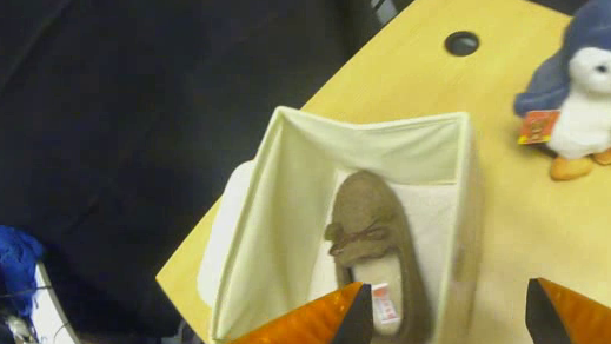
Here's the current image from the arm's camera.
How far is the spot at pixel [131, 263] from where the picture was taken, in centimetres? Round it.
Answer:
105
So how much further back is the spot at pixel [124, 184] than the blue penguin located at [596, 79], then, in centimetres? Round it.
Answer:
66
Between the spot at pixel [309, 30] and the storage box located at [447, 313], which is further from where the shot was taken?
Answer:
spot at pixel [309, 30]
